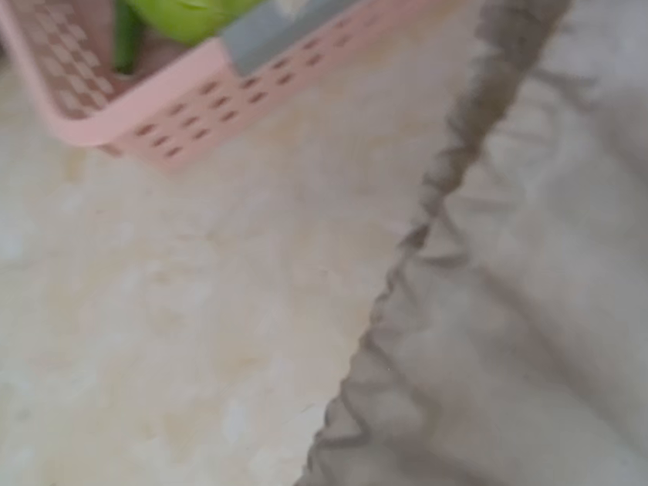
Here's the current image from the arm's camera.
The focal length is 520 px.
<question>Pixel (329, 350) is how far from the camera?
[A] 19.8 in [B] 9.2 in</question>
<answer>B</answer>
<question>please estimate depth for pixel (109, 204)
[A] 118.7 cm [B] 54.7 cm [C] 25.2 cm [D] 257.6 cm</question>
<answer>C</answer>
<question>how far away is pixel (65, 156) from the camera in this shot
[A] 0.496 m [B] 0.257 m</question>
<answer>B</answer>
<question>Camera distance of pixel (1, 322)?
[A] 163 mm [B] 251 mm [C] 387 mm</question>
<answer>B</answer>
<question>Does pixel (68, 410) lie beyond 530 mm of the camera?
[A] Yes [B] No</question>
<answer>B</answer>
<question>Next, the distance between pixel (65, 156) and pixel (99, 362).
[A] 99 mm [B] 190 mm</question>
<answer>A</answer>
